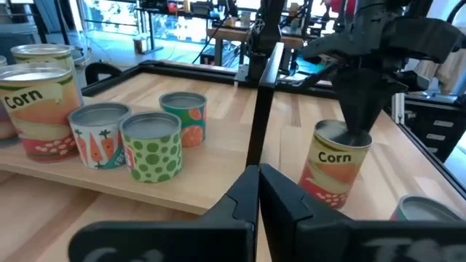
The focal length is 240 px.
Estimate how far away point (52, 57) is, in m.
0.33
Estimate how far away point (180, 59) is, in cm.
325.3
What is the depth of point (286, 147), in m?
0.44
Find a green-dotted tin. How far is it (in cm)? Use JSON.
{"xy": [151, 145], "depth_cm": 24.2}
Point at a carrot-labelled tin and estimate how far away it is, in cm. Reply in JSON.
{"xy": [100, 134], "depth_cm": 25.5}
